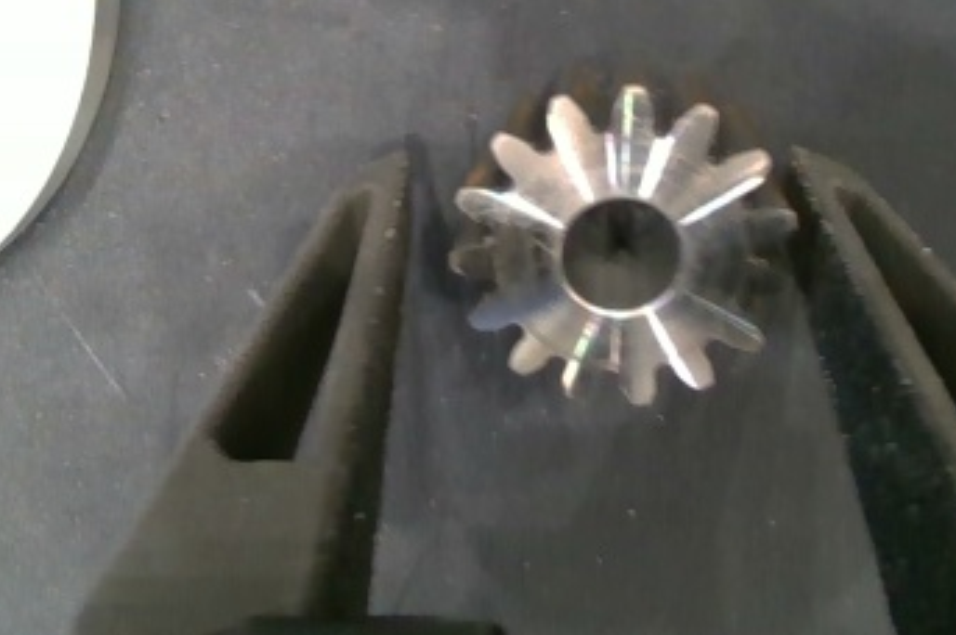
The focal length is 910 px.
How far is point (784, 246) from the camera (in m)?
0.110
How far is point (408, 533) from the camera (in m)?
0.158
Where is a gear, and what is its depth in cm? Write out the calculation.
Position in the image: (628, 232)
Opposite edges: (458, 197), (744, 279)
Span in the image = √((744 - 458)² + (279 - 197)²) = 298 px
Physical span ≈ 3.6 cm
Depth = focal length × physical span / span in the image = 910 × 3.6 / 298 = 11.0 cm
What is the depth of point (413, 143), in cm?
13.4
